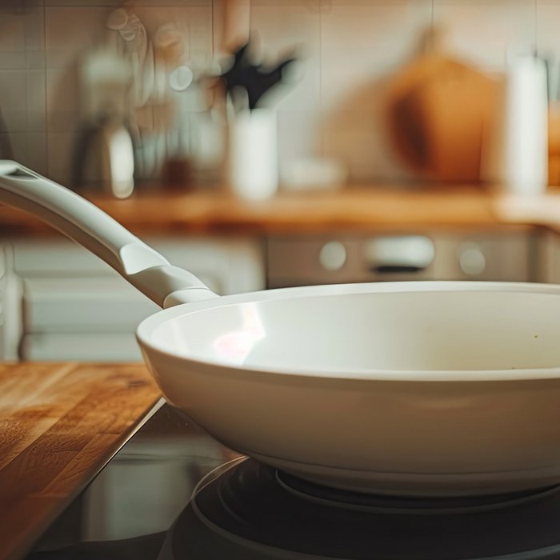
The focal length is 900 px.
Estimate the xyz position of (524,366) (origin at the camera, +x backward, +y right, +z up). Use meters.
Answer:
(-0.48, 0.13, -0.05)

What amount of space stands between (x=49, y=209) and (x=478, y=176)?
1.88 meters

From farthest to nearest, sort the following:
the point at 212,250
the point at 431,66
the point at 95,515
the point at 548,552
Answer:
1. the point at 431,66
2. the point at 212,250
3. the point at 95,515
4. the point at 548,552

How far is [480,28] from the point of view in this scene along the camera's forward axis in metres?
2.37

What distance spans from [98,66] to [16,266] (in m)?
0.79

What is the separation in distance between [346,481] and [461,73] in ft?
6.63

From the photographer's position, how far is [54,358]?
1773 millimetres

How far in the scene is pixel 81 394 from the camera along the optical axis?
0.57 meters

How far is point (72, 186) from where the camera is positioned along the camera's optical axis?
2268mm

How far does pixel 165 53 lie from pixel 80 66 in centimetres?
23

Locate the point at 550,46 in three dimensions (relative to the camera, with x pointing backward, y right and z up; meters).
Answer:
(-2.36, 0.71, 0.62)

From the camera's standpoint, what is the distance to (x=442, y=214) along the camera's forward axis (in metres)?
1.68

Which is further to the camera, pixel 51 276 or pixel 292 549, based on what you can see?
pixel 51 276

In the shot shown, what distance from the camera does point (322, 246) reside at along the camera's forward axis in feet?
5.57

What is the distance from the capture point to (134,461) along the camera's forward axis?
394mm

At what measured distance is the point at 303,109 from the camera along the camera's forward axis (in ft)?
7.81

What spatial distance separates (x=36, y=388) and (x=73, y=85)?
1.94m

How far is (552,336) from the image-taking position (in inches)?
18.3

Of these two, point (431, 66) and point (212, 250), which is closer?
point (212, 250)

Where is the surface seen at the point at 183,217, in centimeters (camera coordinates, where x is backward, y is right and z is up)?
(-168, -18, 12)

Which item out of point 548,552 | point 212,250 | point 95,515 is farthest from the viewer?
point 212,250

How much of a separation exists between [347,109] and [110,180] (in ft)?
2.19

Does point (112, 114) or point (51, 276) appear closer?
point (51, 276)
